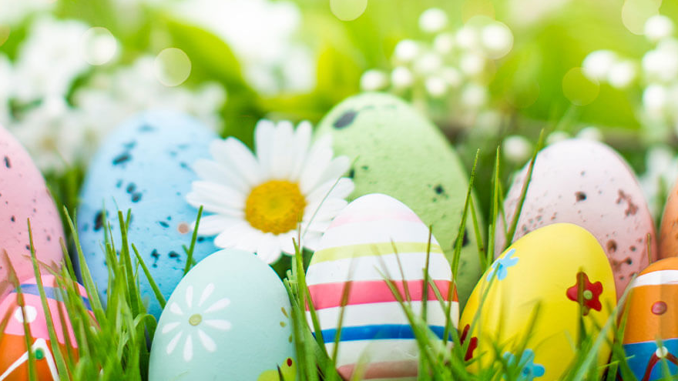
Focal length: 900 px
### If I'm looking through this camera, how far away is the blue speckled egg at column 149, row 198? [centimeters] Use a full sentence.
The blue speckled egg at column 149, row 198 has a depth from the camera of 24.6 cm.

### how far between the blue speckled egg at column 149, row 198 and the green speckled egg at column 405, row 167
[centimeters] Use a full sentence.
Between the blue speckled egg at column 149, row 198 and the green speckled egg at column 405, row 167, the distance is 7.0 cm.

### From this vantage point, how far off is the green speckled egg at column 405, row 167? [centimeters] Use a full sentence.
The picture puts the green speckled egg at column 405, row 167 at a depth of 24.3 cm.

